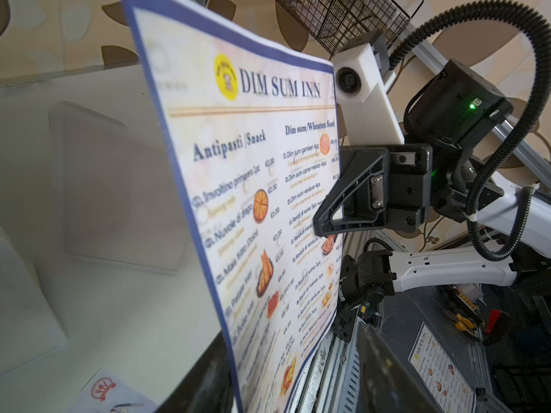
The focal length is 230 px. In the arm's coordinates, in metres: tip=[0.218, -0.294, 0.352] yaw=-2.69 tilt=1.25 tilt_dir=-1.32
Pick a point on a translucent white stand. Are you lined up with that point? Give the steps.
Translucent white stand: at (113, 193)
Where the gripper would land, going straight down: (271, 349)
Error right in the image ≈ -0.147 m
Error up in the image ≈ 0.173 m
Image right, in the arm's axes = (cos(yaw), sin(yaw)) = (cos(-2.69), sin(-2.69)) = (-0.900, -0.436)
Image up, in the arm's axes = (-sin(yaw), cos(yaw)) = (0.436, -0.900)
Move = error right × image right + error up × image up = -0.147 × (-0.900, -0.436) + 0.173 × (0.436, -0.900) = (0.208, -0.092) m
Target = tip + move = (0.218, -0.294) + (0.208, -0.092) = (0.426, -0.386) m
Length of the move = √(0.208² + (-0.092)²) = 0.227 m
Lined up (within 0.02 m)? 0.227 ≥ 0.02, so no
